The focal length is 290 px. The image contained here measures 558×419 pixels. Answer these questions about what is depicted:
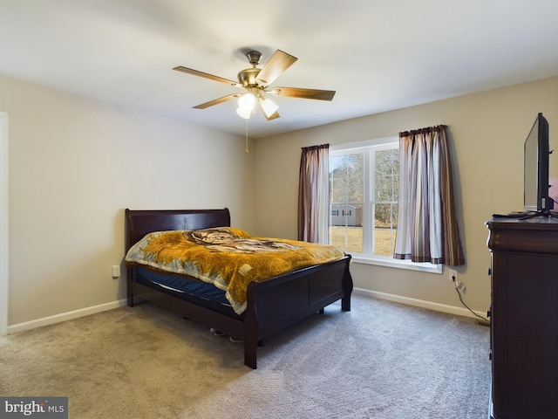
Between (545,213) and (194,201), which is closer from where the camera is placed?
(545,213)

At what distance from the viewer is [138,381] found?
80.8 inches

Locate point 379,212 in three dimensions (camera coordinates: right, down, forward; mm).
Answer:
(1403, 43, 4035)

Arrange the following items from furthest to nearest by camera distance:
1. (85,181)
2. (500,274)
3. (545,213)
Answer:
(85,181)
(545,213)
(500,274)

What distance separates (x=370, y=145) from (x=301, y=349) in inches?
110

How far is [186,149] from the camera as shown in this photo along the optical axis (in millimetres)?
4324

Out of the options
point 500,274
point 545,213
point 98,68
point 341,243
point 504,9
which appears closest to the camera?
point 500,274

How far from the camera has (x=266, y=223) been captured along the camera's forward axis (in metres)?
5.25

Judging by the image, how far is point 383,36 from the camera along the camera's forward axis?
2.14m

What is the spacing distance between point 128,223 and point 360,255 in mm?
3153

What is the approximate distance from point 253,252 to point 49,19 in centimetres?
231

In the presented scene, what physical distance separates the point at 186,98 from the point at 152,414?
119 inches

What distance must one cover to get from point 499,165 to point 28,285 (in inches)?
198

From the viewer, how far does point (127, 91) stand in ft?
10.4

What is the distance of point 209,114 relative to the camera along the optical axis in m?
3.98

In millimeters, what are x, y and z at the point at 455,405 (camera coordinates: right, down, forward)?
(1108, 1229, 1818)

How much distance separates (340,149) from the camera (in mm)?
4309

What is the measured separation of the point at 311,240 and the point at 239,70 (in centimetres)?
260

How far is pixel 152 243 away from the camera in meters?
3.46

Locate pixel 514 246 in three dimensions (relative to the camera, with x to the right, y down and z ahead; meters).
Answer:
(0.99, 0.15, 1.21)

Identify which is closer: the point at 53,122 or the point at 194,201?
the point at 53,122

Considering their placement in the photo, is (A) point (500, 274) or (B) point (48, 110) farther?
(B) point (48, 110)

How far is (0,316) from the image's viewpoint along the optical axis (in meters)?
2.78
